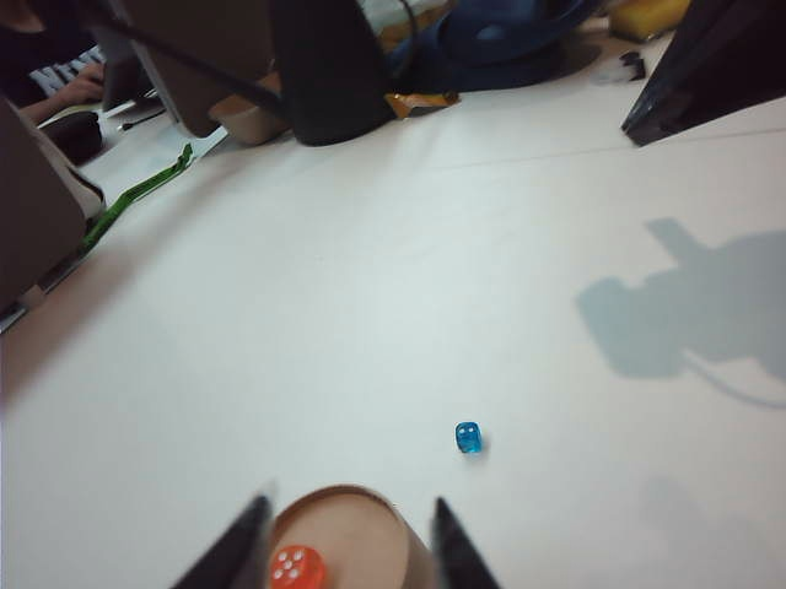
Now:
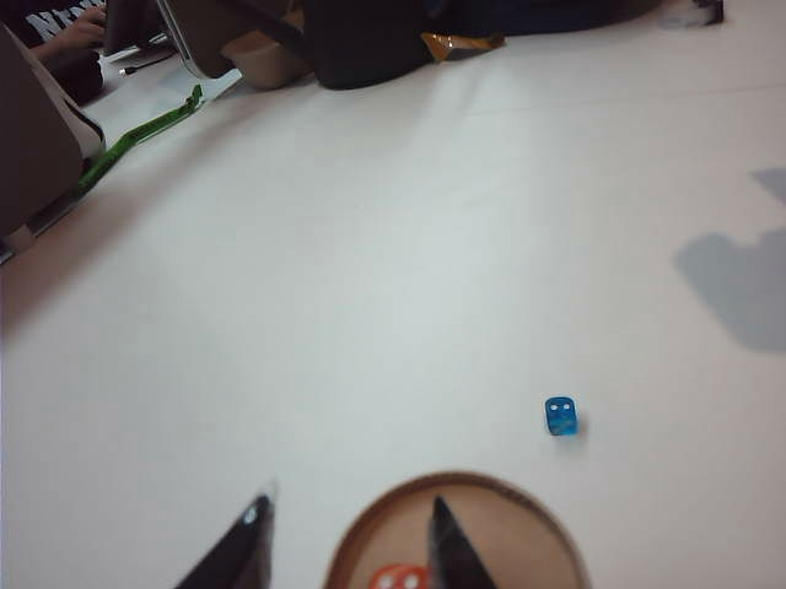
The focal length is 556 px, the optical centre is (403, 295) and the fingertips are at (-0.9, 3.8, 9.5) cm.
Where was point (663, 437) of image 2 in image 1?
[546, 452]
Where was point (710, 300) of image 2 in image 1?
[599, 336]
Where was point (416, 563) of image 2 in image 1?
[317, 556]
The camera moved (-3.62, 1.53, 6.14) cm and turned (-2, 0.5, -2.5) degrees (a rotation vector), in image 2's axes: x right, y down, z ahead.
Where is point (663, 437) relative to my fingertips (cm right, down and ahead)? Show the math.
In image 1: (546, 452)
Lens distortion: small
Without the rotation = (546, 452) rotated by (2, -0.5, 2.5) degrees = (533, 437)
Shift in x = 533 - 663 = -130 px
Pixels from centre = 533 - 403 = 130 px
Depth = (focal length * move right - pixels from centre * move ahead) / shift = (556 * (-3.62) - 130 * 6.14) / (-130) = (-2012.72 - 798.2) / (-130) = -2810.92 / (-130) = 21.6 cm
Right of the camera = (x - centre x) * depth / focal length = (663 - 403) * 21.6 / 556 = 10.1 cm
Down from the camera = (y - centre y) * depth / focal length = (437 - 295) * 21.6 / 556 = 5.5 cm
Offset = (right, down, depth) - fingertips = (10.1, 5.5, 21.6) - (-0.9, 3.8, 9.5) = (11.0, 1.7, 12.1) cm
Between the fingers? no
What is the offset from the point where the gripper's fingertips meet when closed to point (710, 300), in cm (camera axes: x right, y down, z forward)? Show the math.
In image 1: (599, 336)
Lens distortion: small
Without the rotation = (599, 336) rotated by (2, -0.5, 2.5) degrees = (592, 325)
Shift in x = 592 - 710 = -118 px
Pixels from centre = 592 - 403 = 189 px
Depth = (focal length * move right - pixels from centre * move ahead) / shift = (556 * (-3.62) - 189 * 6.14) / (-118) = (-2012.72 - 1160.46) / (-118) = -3173.18 / (-118) = 26.9 cm
Right of the camera ≈ 14.7 cm
Down from the camera ≈ 0.2 cm
Offset = (right, down, depth) - fingertips = (14.7, 0.2, 26.9) - (-0.9, 3.8, 9.5) = (15.6, -3.6, 17.4) cm
Between the fingers? no
